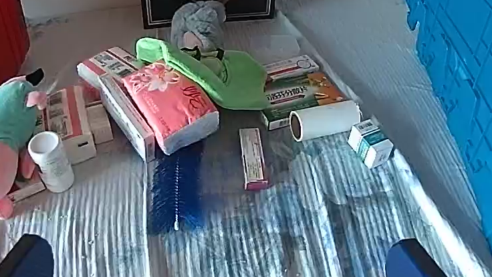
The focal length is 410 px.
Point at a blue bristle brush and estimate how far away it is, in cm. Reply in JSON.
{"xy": [175, 192], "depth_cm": 48.5}
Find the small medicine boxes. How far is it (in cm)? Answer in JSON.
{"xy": [295, 87], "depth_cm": 62.4}
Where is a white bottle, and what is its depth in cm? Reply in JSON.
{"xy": [52, 161], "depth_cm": 45.1}
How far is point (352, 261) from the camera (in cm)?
42.0
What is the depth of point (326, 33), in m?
0.786
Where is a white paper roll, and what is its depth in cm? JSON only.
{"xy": [323, 120], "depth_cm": 54.2}
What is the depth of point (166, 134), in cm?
48.5
